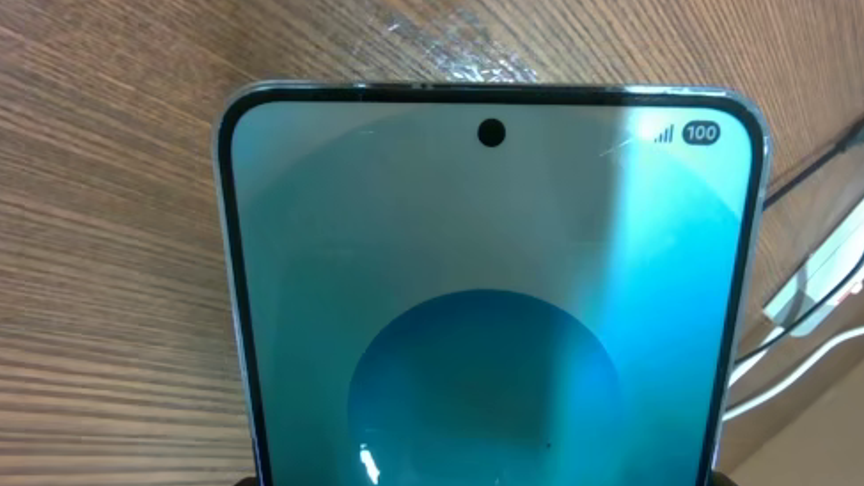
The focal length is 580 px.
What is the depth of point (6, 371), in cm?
14.9
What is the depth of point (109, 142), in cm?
12.6
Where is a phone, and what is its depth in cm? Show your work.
Pixel: (488, 235)
Endpoints: (240, 352), (731, 352)
Span in the image = 731 - 240 = 491 px
True span ≈ 6.8 cm
Depth = focal length * true span / span in the image = 580 * 6.8 / 491 = 8.0 cm
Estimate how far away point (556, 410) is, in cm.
8.3
